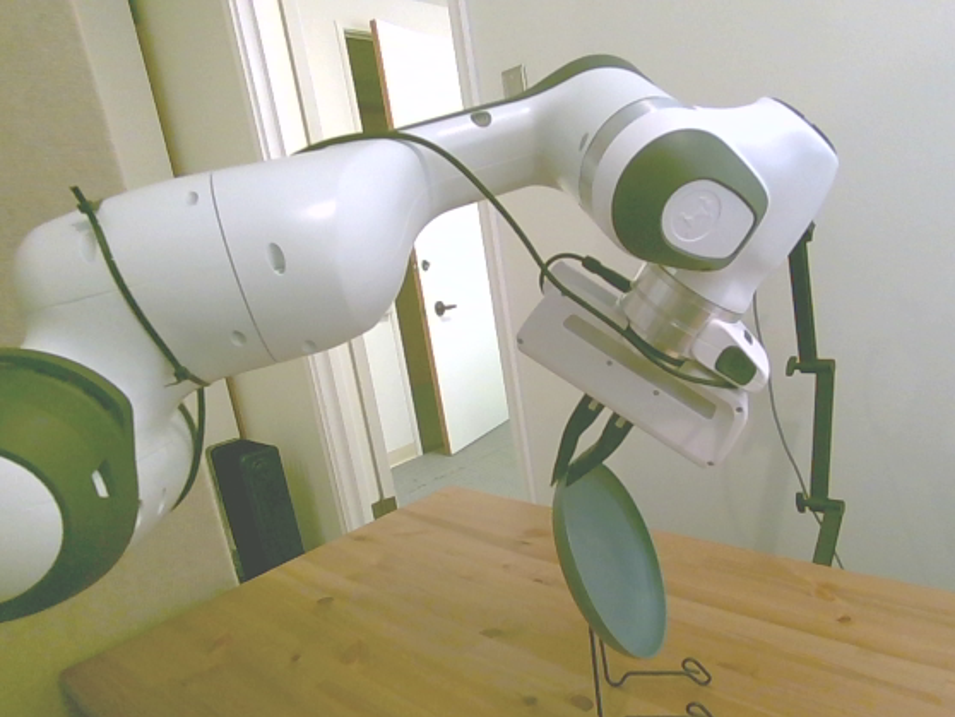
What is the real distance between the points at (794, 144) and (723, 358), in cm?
15.3
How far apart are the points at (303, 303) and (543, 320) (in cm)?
23.8
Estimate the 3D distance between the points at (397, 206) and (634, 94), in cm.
17.1
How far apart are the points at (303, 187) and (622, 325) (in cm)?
26.9
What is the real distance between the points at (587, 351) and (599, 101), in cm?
18.8
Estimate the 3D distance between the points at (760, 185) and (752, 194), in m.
0.013
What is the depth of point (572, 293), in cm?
53.5
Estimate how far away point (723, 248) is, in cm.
43.5
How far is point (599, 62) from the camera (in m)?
0.474
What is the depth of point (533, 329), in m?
0.555
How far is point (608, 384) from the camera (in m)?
0.554
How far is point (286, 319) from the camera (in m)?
0.348
